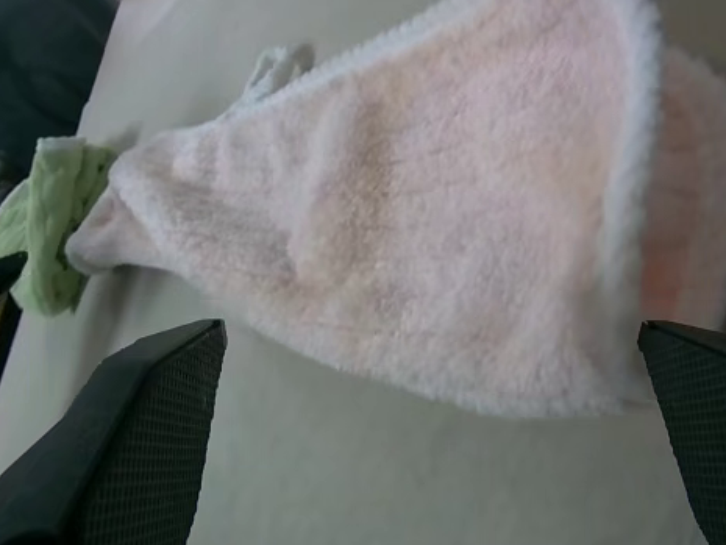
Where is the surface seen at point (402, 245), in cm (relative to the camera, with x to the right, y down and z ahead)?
(1.0, -0.6, 15.1)

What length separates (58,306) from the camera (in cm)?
38.3

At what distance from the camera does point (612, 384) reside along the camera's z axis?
4.00 inches

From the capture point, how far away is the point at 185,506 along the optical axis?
0.082 m

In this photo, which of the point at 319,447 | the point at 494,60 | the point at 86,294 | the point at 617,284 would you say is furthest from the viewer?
the point at 86,294

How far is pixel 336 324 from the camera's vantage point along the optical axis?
0.160 meters

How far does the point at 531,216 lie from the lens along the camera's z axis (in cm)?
12.0

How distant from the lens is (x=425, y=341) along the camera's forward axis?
0.144 metres

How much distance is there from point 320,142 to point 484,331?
85mm

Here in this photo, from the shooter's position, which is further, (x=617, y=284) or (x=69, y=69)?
(x=69, y=69)

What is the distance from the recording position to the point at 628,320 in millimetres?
100

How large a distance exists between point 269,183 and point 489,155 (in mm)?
101

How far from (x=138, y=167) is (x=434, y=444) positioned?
0.218 meters

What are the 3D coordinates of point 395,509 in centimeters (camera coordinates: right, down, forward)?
(0.9, 6.2, 16.1)

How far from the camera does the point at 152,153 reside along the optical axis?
309 millimetres

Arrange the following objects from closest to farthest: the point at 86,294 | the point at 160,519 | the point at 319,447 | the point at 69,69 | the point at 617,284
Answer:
the point at 160,519, the point at 617,284, the point at 319,447, the point at 86,294, the point at 69,69

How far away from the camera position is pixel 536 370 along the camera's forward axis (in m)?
0.116

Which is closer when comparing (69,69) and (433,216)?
(433,216)

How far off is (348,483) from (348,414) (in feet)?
0.064

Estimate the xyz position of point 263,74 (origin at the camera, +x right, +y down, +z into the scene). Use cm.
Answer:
(-5.0, -10.0, 31.1)

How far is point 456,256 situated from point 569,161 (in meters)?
0.031

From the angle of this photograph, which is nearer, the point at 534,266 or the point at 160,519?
the point at 160,519

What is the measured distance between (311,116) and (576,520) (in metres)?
0.139
